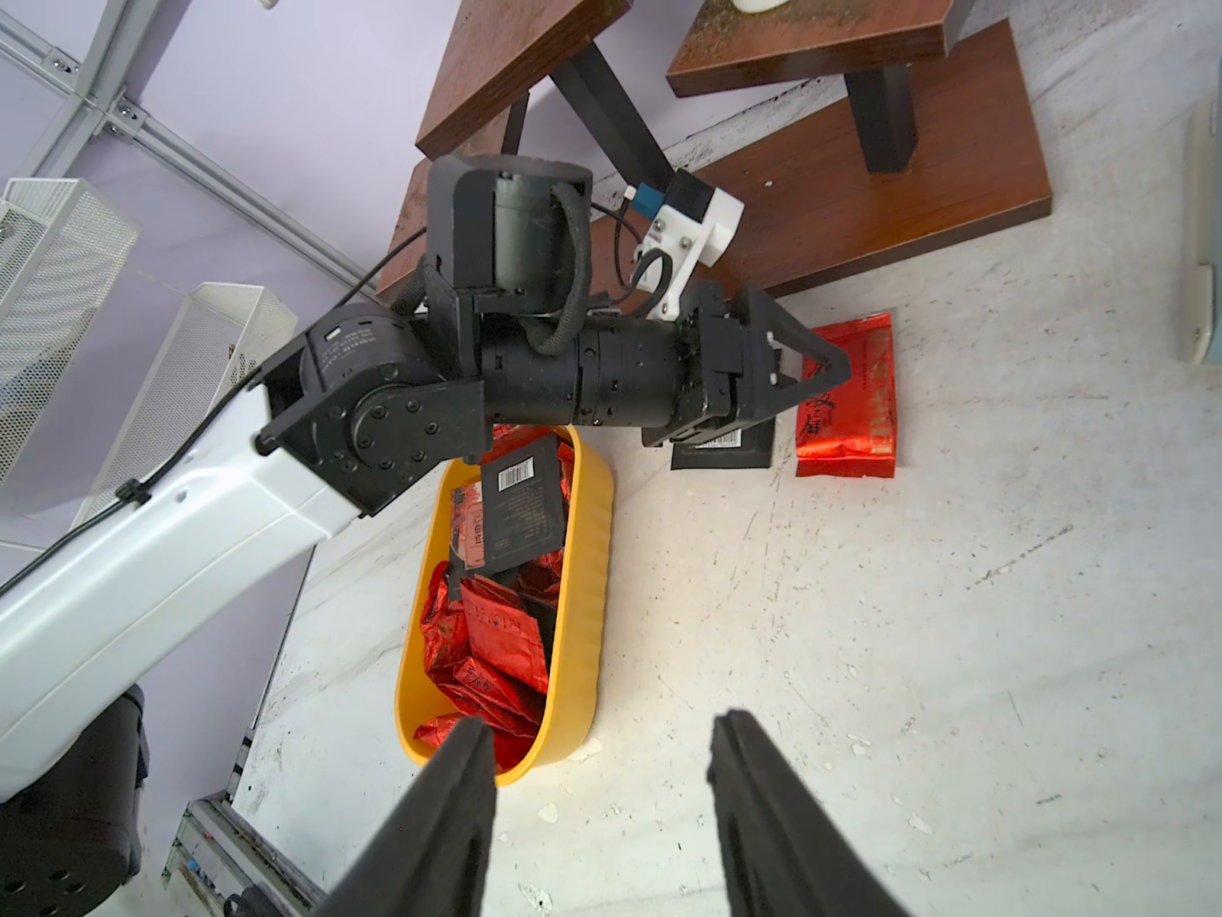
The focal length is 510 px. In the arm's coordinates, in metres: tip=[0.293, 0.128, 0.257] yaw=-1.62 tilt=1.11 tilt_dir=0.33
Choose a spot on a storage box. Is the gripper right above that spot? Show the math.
Storage box: at (593, 573)
Spot straight below the gripper: (876, 759)
Offset right in the image ≈ -0.158 m
Offset up in the image ≈ 0.110 m
Image right, in the arm's axes = (cos(yaw), sin(yaw)) = (cos(-1.62), sin(-1.62)) = (-0.049, -0.999)
Image up, in the arm's axes = (-sin(yaw), cos(yaw)) = (0.999, -0.049)
Move = offset right × image right + offset up × image up = -0.158 × (-0.049, -0.999) + 0.110 × (0.999, -0.049) = (0.118, 0.152) m
New position = tip + move = (0.293, 0.128) + (0.118, 0.152) = (0.411, 0.280) m
Distance to move = √(0.118² + 0.152²) = 0.192 m
Lined up (within 0.02 m)? 0.192 ≥ 0.02, so no
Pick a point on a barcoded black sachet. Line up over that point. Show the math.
Barcoded black sachet: at (515, 507)
Spot straight below the gripper: (876, 759)
Offset right in the image ≈ -0.205 m
Offset up in the image ≈ 0.157 m
Image right, in the arm's axes = (cos(yaw), sin(yaw)) = (cos(-1.62), sin(-1.62)) = (-0.049, -0.999)
Image up, in the arm's axes = (-sin(yaw), cos(yaw)) = (0.999, -0.049)
Move = offset right × image right + offset up × image up = -0.205 × (-0.049, -0.999) + 0.157 × (0.999, -0.049) = (0.167, 0.197) m
New position = tip + move = (0.293, 0.128) + (0.167, 0.197) = (0.460, 0.325) m
Distance to move = √(0.167² + 0.197²) = 0.258 m
Lined up already (within 0.02 m)? 0.258 ≥ 0.02, so no
